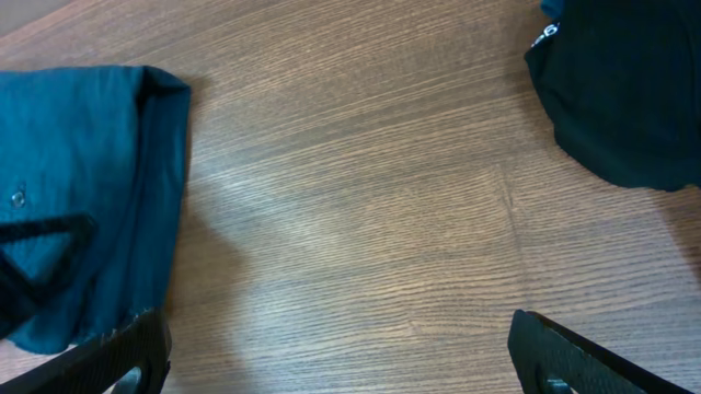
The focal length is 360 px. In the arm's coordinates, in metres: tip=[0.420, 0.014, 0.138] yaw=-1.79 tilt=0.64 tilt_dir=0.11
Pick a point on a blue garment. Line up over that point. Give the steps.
Blue garment: pixel (93, 120)
Spot straight below the gripper: (400, 284)
Offset right in the image ≈ -0.243 m
Offset up in the image ≈ 0.126 m
Image right, in the arm's axes = (cos(yaw), sin(yaw)) = (cos(-1.79), sin(-1.79)) = (-0.217, -0.976)
Image up, in the arm's axes = (-sin(yaw), cos(yaw)) = (0.976, -0.217)
Move = offset right × image right + offset up × image up = -0.243 × (-0.217, -0.976) + 0.126 × (0.976, -0.217) = (0.176, 0.210) m
New position = tip + move = (0.420, 0.014) + (0.176, 0.210) = (0.596, 0.224) m
Distance to move = √(0.176² + 0.210²) = 0.274 m
Lined up already (within 0.02 m)? 0.274 ≥ 0.02, so no
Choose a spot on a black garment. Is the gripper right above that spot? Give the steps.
Black garment: pixel (615, 66)
Spot straight below the gripper: (400, 284)
Offset right in the image ≈ 0.127 m
Offset up in the image ≈ 0.126 m
Image right, in the arm's axes = (cos(yaw), sin(yaw)) = (cos(-1.79), sin(-1.79)) = (-0.217, -0.976)
Image up, in the arm's axes = (-sin(yaw), cos(yaw)) = (0.976, -0.217)
Move = offset right × image right + offset up × image up = 0.127 × (-0.217, -0.976) + 0.126 × (0.976, -0.217) = (0.095, -0.151) m
New position = tip + move = (0.420, 0.014) + (0.095, -0.151) = (0.515, -0.137) m
Distance to move = √(0.095² + (-0.151)²) = 0.178 m
Lined up (within 0.02 m)? 0.178 ≥ 0.02, so no
